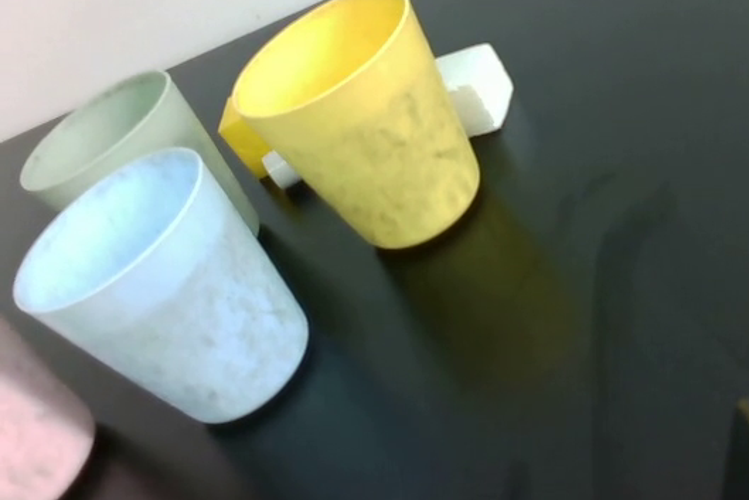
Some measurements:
Operator: Would you mind estimating how wide the yellow cup near (x=344, y=94) is?
Robot: About 66 millimeters.
Operator: The length of the yellow cup near (x=344, y=94) is what?
Robot: About 106 millimeters.
Operator: How far would I have to move to get from the pink cup near (x=46, y=422) to the yellow cup near (x=344, y=94) in a straight line?
Robot: About 177 millimeters.
Operator: How far away from the viewer does the yellow cup near (x=344, y=94) sit?
Robot: About 299 millimeters.
